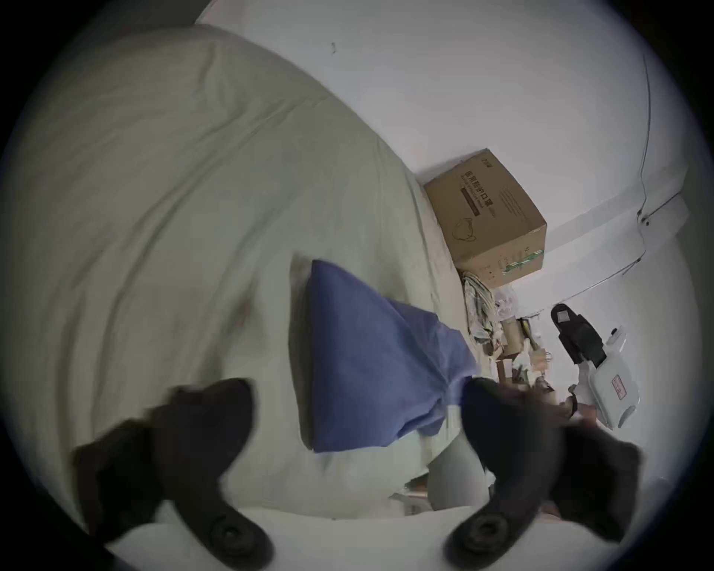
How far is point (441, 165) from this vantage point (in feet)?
3.451

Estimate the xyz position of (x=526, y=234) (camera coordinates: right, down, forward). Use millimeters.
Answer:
(733, -228, 708)

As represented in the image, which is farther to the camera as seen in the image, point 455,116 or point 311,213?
point 455,116

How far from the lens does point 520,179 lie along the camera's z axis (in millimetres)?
1085

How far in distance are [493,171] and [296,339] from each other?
1.250 metres

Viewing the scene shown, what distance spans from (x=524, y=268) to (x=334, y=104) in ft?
4.102

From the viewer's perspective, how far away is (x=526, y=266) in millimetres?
959

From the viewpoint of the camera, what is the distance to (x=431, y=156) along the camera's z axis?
99.6cm

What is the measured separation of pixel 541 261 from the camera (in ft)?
3.049

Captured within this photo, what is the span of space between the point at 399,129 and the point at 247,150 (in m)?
0.965

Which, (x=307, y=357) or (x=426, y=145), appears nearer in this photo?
(x=307, y=357)

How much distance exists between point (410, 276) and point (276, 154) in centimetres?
30.6

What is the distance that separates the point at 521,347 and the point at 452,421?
68.34 inches

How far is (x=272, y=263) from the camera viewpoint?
0.562 feet

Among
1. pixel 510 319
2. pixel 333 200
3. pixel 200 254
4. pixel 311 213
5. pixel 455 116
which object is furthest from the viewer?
pixel 510 319

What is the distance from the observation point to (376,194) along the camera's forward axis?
435mm

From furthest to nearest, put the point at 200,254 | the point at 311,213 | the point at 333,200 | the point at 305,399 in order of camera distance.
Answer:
the point at 333,200 > the point at 311,213 > the point at 305,399 > the point at 200,254

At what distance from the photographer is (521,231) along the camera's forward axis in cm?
72.2

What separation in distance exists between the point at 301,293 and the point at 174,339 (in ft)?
0.369

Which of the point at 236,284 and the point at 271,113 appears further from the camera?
the point at 271,113

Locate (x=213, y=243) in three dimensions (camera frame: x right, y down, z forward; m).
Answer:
(-0.108, -0.033, 0.134)

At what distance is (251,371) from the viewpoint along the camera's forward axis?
4.98 inches

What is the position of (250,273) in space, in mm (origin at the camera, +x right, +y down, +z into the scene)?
(-84, -11, 152)
